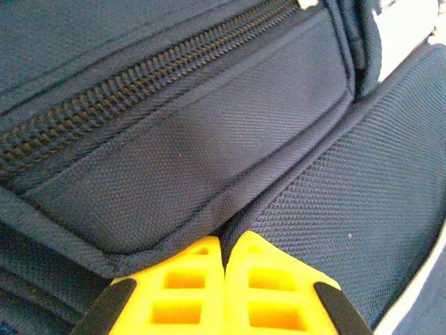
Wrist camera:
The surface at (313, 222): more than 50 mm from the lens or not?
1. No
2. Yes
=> 2
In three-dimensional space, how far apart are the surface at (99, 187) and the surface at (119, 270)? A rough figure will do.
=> 22 mm.
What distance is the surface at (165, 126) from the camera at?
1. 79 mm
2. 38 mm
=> 1
